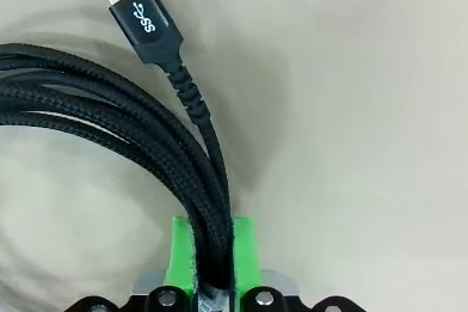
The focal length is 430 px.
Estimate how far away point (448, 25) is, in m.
0.133
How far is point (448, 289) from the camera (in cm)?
17.4
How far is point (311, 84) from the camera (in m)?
0.144
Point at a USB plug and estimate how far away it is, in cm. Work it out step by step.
Position in the image: (137, 10)
Edge pixels: (122, 29), (162, 4)
Apparent span = √((162 − 122)² + (29 − 4)²) = 47 px
True span ≈ 1.4 cm
Depth = focal length × true span / apparent span = 430 × 1.4 / 47 = 12.8 cm
